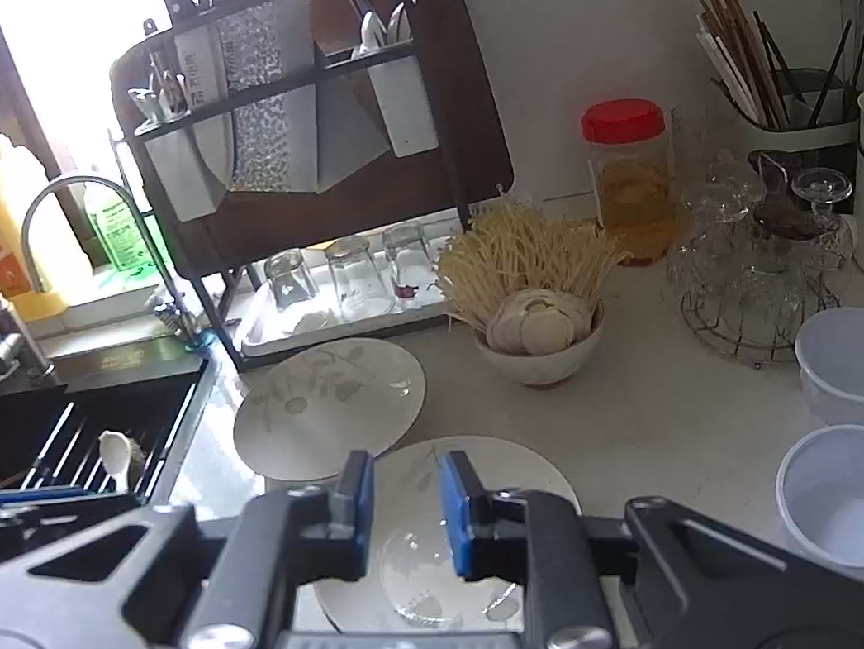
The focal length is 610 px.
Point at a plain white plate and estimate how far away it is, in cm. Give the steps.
Location: (348, 394)
Edge pixels: (237, 450), (419, 366)
Size in pixels = √((419 − 237)² + (450 − 366)²) = 200 px
Physical size ≈ 18.5 cm
Depth = focal length × physical size ÷ size in pixels = 610 × 18.5 ÷ 200 = 56.4 cm
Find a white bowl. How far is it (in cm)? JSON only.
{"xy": [853, 495], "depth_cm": 34.4}
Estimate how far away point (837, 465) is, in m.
0.350
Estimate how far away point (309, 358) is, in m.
0.619
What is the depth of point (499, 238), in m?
0.535
